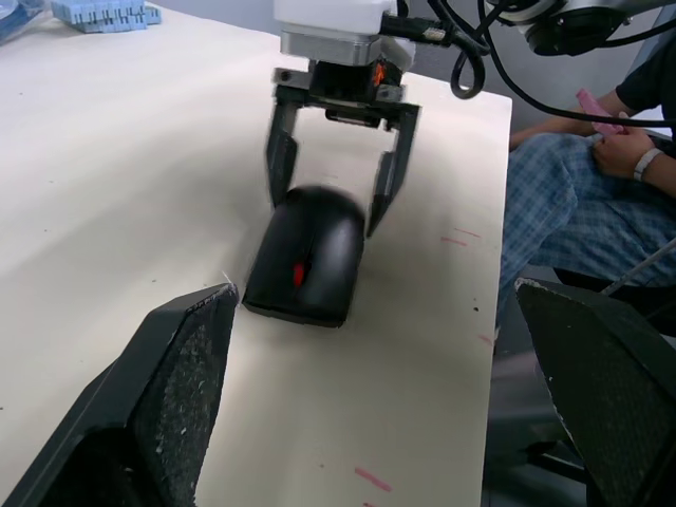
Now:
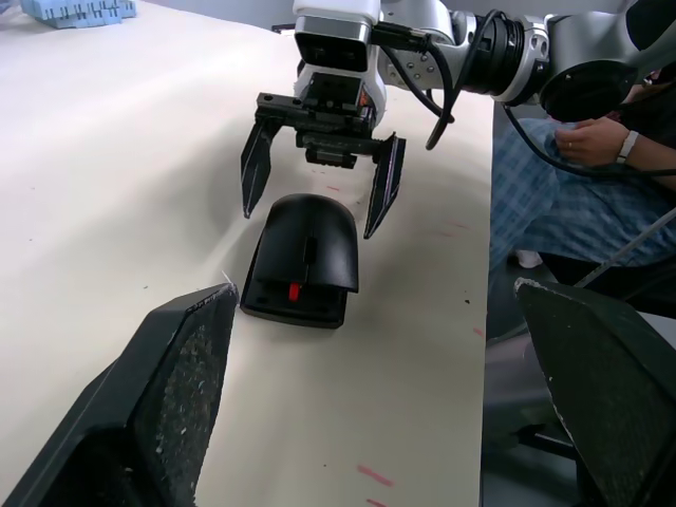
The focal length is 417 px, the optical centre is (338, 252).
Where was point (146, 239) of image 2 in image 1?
[156, 234]
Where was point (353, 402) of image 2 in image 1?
[353, 404]
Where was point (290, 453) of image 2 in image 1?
[287, 452]
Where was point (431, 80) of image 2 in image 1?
moved
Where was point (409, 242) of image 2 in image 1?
[418, 247]
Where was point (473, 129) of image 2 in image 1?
[489, 140]
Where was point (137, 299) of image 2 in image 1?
[144, 292]
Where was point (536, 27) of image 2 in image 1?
moved
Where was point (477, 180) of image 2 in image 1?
[491, 193]
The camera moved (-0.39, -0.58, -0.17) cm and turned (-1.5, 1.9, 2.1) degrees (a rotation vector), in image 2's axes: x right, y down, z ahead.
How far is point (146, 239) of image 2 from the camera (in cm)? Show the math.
In image 1: (156, 234)
Lens distortion: small
With the camera's turn undone = (156, 234) rotated by (1.5, -1.9, -2.1) degrees = (138, 230)
Parallax in y = 230 - 239 = -9 px, too small to triangulate
Depth by eye ~ 27.0 cm
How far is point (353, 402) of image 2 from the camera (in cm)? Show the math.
In image 1: (353, 404)
Lens distortion: small
With the camera's turn undone = (353, 404) rotated by (1.5, -1.9, -2.1) degrees = (344, 391)
Parallax in y = 391 - 402 = -11 px
Pixels from centre = 391 - 252 = 139 px
Depth = (focal length * move down - pixels from centre * move ahead) / parallax = (417 * (-0.58) - 139 * (-0.17)) / (-11) = (-241.86 - (-23.63)) / (-11) = -218.23 / (-11) = 19.8 cm
